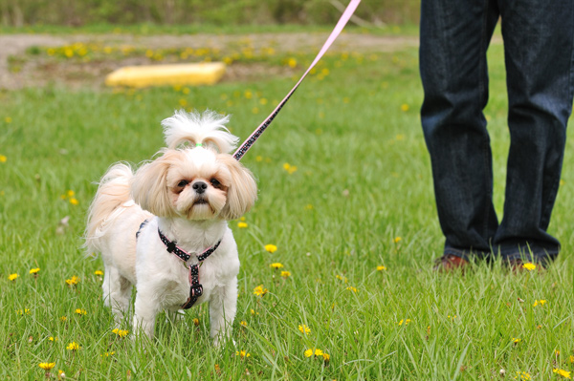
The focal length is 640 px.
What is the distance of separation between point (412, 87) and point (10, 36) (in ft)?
28.7

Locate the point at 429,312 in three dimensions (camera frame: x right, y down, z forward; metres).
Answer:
(0.53, 0.45, 2.35)

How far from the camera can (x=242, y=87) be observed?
9.89 meters

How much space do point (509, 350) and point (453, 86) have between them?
4.68 ft

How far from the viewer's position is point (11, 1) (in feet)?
71.8

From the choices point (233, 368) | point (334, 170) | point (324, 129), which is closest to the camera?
point (233, 368)

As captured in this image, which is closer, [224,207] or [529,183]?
[224,207]

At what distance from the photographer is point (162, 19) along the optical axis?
1020 inches

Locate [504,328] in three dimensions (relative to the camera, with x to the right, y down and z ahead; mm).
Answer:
(791, 504, 2312)

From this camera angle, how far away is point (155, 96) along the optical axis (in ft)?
29.2

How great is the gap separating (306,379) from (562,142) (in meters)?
1.89

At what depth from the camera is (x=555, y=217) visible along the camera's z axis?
4.11m

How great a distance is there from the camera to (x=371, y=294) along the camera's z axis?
8.60ft

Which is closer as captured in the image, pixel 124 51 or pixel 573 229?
pixel 573 229

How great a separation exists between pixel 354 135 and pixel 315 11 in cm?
1830

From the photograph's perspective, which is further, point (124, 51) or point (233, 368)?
point (124, 51)

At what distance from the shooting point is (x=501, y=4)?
3.01m

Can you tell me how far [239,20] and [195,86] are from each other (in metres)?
18.9

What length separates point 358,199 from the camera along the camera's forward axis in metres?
4.61

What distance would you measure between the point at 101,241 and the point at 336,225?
1568mm

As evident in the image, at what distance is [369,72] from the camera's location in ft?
39.1

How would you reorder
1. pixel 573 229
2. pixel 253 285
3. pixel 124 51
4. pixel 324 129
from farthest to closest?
pixel 124 51, pixel 324 129, pixel 573 229, pixel 253 285

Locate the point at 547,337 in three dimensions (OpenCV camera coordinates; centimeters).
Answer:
(92, 52, 226)
